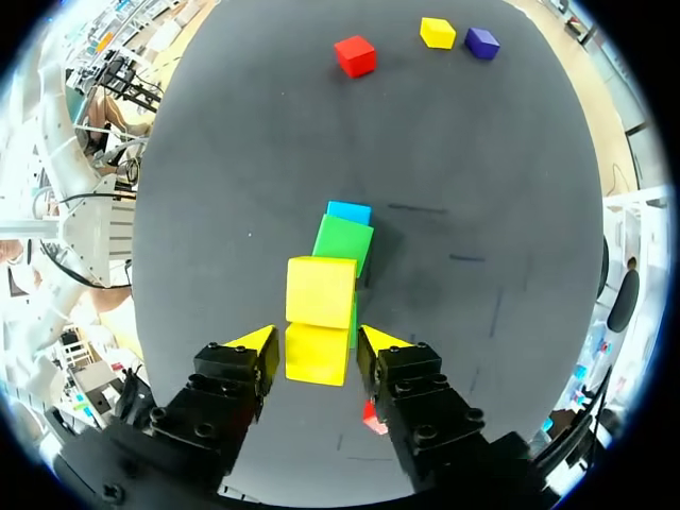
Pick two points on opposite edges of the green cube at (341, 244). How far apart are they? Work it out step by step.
Real span ≈ 2.9 cm
Edges: (317, 237), (367, 252)
Apparent span = √((367 - 317)² + (252 - 237)²) = 52 px
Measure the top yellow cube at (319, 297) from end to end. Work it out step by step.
Real span ≈ 3.1 cm
Edges: (317, 325), (323, 257)
Apparent span = √((323 - 317)² + (325 - 257)²) = 68 px
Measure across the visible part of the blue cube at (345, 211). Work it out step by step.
Real span ≈ 2.9 cm
Edges: (328, 209), (370, 216)
Apparent span = √((370 - 328)² + (216 - 209)²) = 43 px
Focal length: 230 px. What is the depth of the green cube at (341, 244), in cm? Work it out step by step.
Depth = focal length · real span / apparent span = 230 · 2.9 / 52 = 12.8 cm
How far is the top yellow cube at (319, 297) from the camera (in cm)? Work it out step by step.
Depth = focal length · real span / apparent span = 230 · 3.1 / 68 = 10.5 cm
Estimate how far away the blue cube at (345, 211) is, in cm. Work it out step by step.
Depth = focal length · real span / apparent span = 230 · 2.9 / 43 = 15.5 cm
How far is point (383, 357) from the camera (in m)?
0.078
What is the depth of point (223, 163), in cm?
20.5
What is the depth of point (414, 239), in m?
0.173
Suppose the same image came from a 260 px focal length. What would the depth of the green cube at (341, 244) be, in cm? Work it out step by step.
Depth = focal length · real span / apparent span = 260 · 2.9 / 52 = 14.5 cm
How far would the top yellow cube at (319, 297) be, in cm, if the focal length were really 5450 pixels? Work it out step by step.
Depth = focal length · real span / apparent span = 5450 · 3.1 / 68 = 248.5 cm
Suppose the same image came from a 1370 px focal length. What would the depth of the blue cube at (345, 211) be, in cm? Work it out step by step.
Depth = focal length · real span / apparent span = 1370 · 2.9 / 43 = 92.4 cm
